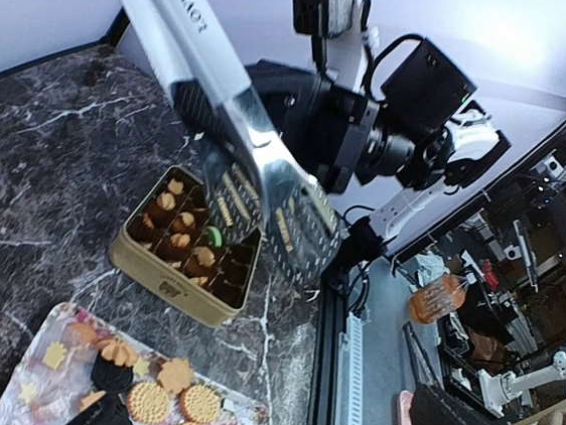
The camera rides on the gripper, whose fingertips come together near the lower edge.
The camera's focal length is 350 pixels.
In gripper-forward terms, how far away is the floral tray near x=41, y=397 from the tips? In centimeters, please. No need to be exact.
About 10 cm
Is the floral tray found on the right side of the jaws from the camera's view?
No
